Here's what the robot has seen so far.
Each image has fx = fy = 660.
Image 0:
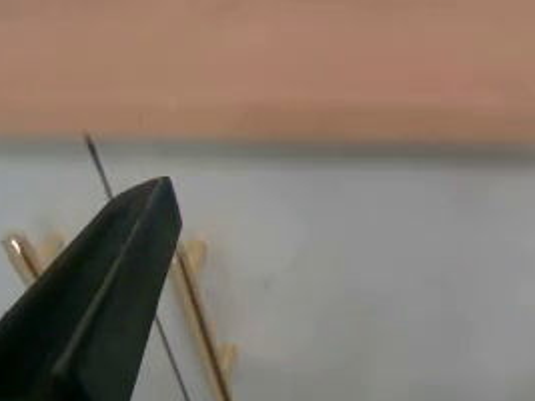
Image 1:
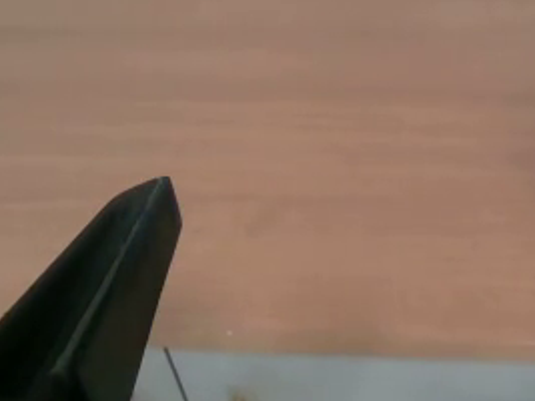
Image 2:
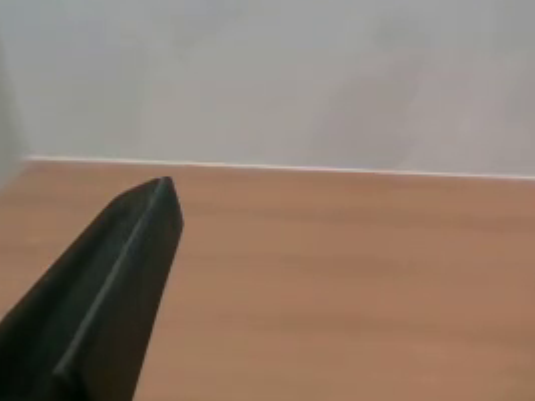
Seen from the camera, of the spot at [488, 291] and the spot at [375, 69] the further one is the spot at [375, 69].
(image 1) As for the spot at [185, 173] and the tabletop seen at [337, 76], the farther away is the tabletop seen at [337, 76].
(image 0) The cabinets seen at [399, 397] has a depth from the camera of 435 mm.
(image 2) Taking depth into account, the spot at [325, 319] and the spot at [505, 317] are 188 mm apart.
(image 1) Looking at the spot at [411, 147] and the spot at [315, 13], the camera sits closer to the spot at [411, 147].
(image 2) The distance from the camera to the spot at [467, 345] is 617 mm.
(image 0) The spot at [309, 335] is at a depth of 396 mm.
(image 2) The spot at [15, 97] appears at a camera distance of 1020 mm.
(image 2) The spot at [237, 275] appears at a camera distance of 749 mm.
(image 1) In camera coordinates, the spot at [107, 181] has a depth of 498 mm.
